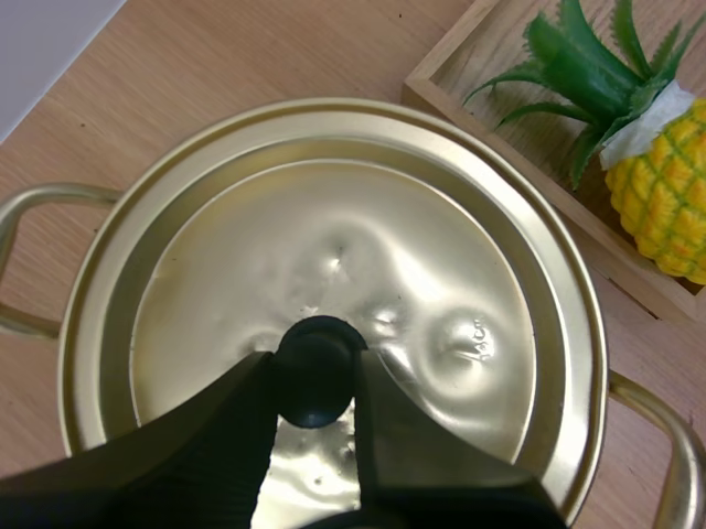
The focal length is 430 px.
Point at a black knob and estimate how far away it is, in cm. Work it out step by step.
Pixel: (317, 366)
Opposite edges: (300, 426), (327, 316)
Apparent span = √((327 − 300)² + (426 − 316)²) = 113 px
Physical span ≈ 3.2 cm
Distance from the camera = focal length × physical span ÷ apparent span = 430 × 3.2 ÷ 113 = 12.2 cm
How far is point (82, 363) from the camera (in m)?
0.135
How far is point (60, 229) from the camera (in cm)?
21.8
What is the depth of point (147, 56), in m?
0.221
